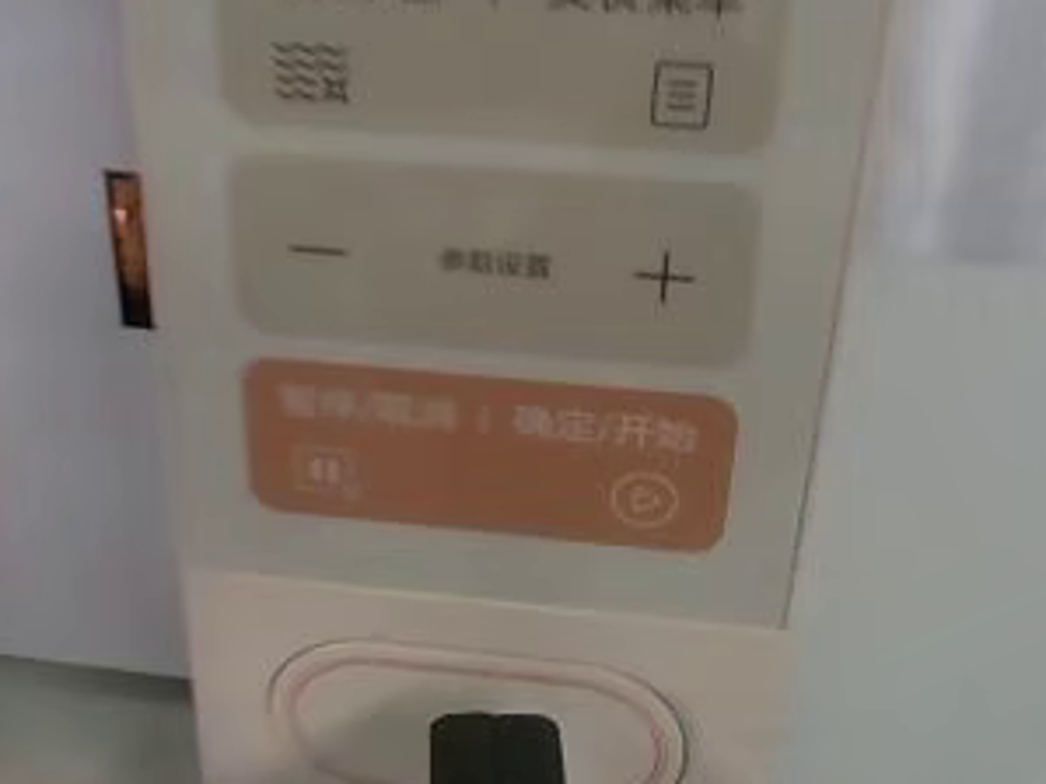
the orange button at [488, 453] depth from viewpoint:
16.5 cm
Euclidean distance the orange button at [488, 453] to the wide cream button at [379, 719]:
4.9 cm
object length the orange button at [488, 453]:
5.8 cm
